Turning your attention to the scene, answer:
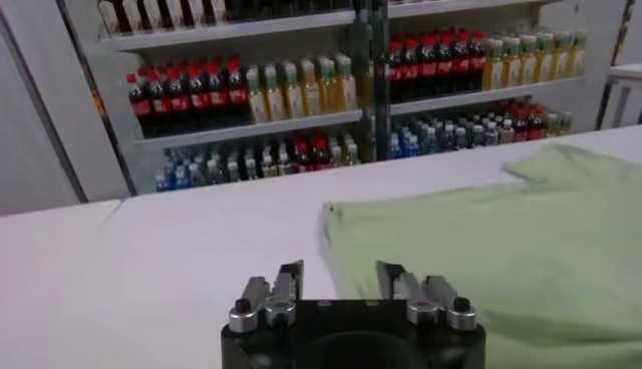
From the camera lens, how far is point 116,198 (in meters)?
2.008

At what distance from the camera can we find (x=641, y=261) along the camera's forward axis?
355 millimetres

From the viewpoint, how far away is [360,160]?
1.460 metres

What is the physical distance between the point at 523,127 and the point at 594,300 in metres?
1.358

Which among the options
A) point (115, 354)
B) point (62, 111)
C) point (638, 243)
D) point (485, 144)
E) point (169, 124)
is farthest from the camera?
point (62, 111)

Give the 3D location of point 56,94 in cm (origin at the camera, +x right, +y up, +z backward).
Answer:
(-138.6, 49.8, -171.8)

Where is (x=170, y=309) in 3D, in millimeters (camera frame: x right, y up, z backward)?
(-169, -133, -368)

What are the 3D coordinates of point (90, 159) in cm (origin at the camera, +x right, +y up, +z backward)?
(-132.1, 17.2, -188.1)

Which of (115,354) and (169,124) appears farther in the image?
(169,124)

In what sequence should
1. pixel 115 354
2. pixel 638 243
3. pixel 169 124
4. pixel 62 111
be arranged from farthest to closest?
pixel 62 111
pixel 169 124
pixel 638 243
pixel 115 354

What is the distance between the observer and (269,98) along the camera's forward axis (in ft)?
4.201

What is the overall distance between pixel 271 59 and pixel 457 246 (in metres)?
1.307

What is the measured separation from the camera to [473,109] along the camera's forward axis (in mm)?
1629

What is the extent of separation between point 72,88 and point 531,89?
221.4 cm

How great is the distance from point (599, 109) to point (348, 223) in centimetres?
149.8

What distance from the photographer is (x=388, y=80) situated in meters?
1.218

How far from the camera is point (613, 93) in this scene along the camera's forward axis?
1285 mm

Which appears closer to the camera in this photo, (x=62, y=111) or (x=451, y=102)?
(x=451, y=102)

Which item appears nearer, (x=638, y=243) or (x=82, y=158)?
(x=638, y=243)

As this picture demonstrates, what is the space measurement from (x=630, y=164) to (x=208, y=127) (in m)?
1.227

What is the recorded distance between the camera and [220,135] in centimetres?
128.9

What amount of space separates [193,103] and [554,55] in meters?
1.478

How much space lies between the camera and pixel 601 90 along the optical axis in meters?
1.367
